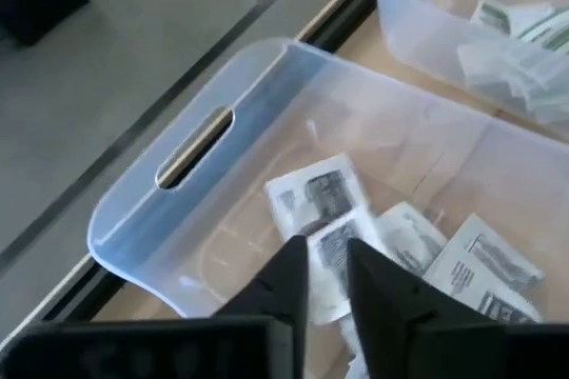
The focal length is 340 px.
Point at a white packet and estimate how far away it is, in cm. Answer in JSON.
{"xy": [414, 238], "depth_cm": 16.3}
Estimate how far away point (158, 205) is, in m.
0.180
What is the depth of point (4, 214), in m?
1.441
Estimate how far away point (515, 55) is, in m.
0.204
